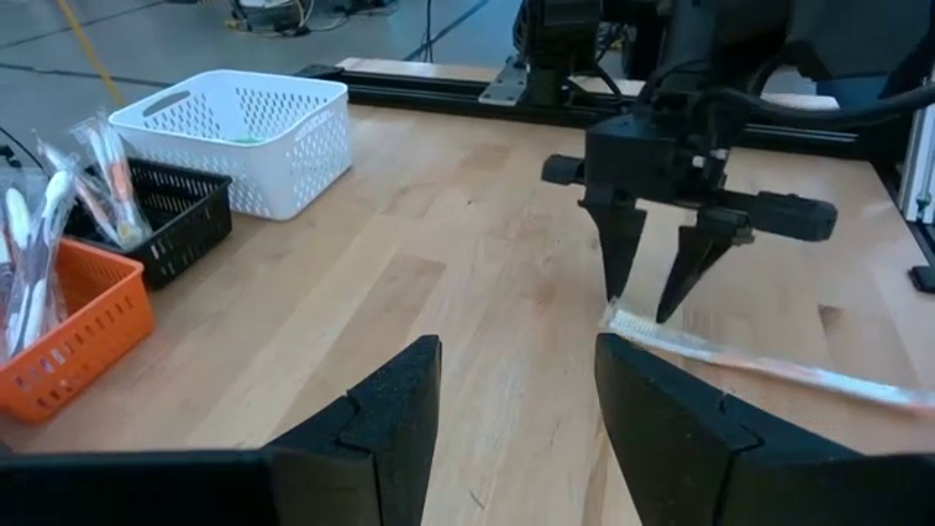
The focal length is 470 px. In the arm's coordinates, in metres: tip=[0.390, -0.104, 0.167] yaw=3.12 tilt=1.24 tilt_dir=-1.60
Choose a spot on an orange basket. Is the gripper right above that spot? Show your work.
Orange basket: pixel (56, 367)
Spot straight below the gripper: below the image
Gap right in the image: about -0.263 m
Gap up in the image: about 0.111 m
Image right, in the arm's axes = (cos(yaw), sin(yaw)) = (cos(3.12), sin(3.12)) = (-1.000, 0.022)
Image up, in the arm's axes = (-sin(yaw), cos(yaw)) = (-0.022, -1.000)
Move = gap right * image right + gap up * image up = -0.263 * (-1.000, 0.022) + 0.111 * (-0.022, -1.000) = (0.261, -0.117) m
New position = tip + move = (0.390, -0.104) + (0.261, -0.117) = (0.651, -0.221) m
Length of the move = sqrt(0.261^2 + (-0.117)^2) = 0.286 m
Lined up (within 0.02 m)? 0.286 >= 0.02, so no
